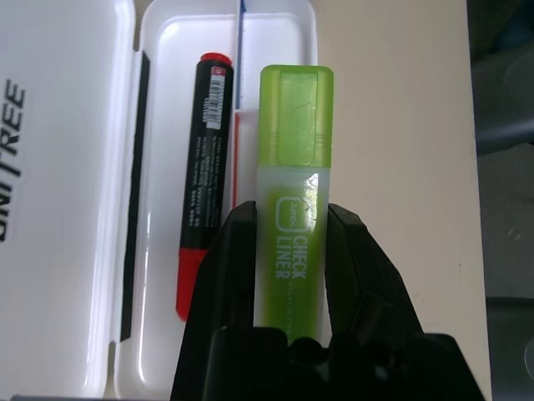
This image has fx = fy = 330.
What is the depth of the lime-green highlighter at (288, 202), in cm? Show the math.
Actual size: about 2.3 cm
Edges: (256, 202), (327, 204)
Apparent size = sqrt((327 - 256)^2 + (204 - 202)^2) = 71 px
Depth = focal length * actual size / apparent size = 330 * 2.3 / 71 = 10.7 cm
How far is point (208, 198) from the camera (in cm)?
14.7
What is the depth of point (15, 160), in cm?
11.2
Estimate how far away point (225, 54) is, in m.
0.168
